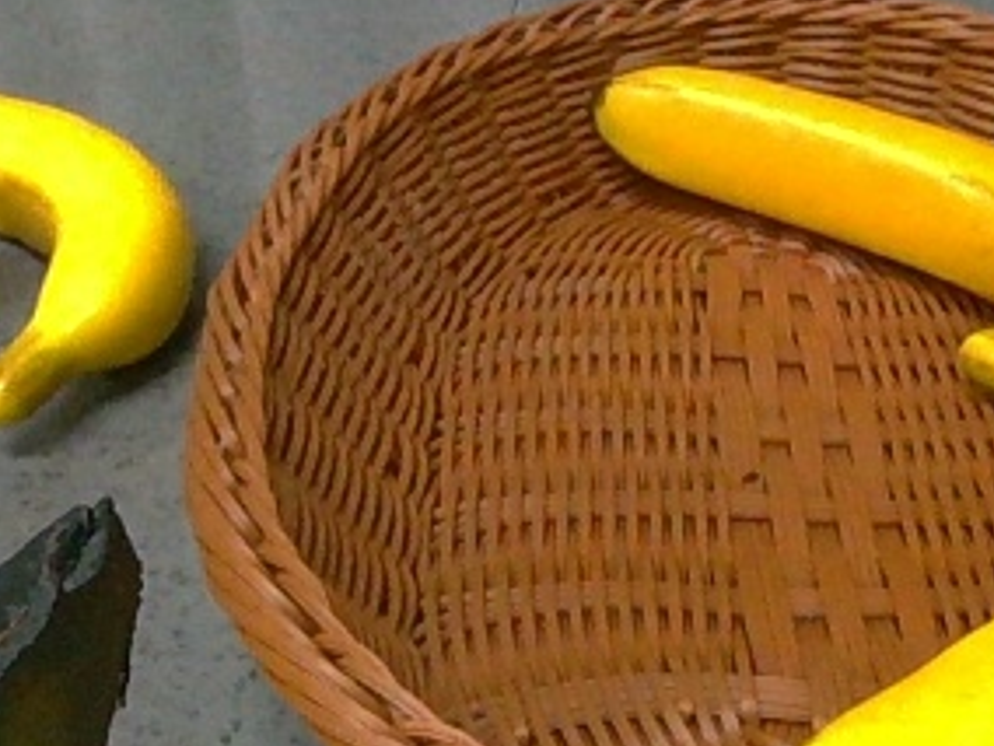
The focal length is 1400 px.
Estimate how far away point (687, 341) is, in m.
0.371
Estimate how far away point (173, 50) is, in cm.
57.4
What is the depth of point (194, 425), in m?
0.265
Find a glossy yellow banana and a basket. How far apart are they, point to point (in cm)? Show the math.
Glossy yellow banana: pixel (943, 201), depth ≈ 37.2 cm
Basket: pixel (593, 474), depth ≈ 32.5 cm
Offset across the image ≈ 11.5 cm
Depth offset = 37.2 - 32.5 = 4.7 cm
Total distance = sqrt(offset across the image^2 + depth offset^2) = sqrt(11.5^2 + 4.7^2) = 12.4 cm
